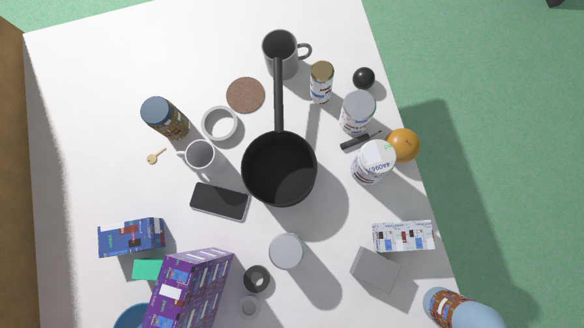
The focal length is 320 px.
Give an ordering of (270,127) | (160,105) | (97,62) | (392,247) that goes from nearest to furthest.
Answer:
(392,247) → (160,105) → (270,127) → (97,62)

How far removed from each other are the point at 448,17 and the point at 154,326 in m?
1.723

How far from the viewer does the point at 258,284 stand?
29.26 inches

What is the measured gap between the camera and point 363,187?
2.544 ft

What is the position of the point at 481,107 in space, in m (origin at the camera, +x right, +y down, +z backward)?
(0.860, -0.255, -1.444)

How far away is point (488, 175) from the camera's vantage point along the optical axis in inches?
54.34

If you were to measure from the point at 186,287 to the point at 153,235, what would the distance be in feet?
0.889

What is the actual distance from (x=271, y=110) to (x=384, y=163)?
337 millimetres

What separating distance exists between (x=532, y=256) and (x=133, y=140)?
153.7 cm

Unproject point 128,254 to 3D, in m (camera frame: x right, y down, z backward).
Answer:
(-0.399, 0.220, -0.775)

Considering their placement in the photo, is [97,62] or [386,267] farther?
[97,62]

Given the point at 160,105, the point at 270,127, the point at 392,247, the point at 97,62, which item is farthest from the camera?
the point at 97,62

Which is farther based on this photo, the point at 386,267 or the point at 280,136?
the point at 280,136

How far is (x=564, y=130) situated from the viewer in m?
1.401

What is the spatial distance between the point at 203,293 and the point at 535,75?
1675 mm

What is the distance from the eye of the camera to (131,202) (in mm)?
801

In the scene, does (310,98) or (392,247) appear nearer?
(392,247)

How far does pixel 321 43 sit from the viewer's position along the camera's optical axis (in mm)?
862

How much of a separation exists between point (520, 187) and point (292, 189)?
113.6 centimetres

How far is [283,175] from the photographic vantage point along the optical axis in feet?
2.588

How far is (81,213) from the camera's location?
80.3cm

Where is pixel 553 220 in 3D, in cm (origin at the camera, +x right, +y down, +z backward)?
(108.7, 23.5, -132.7)

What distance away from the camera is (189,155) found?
28.89 inches
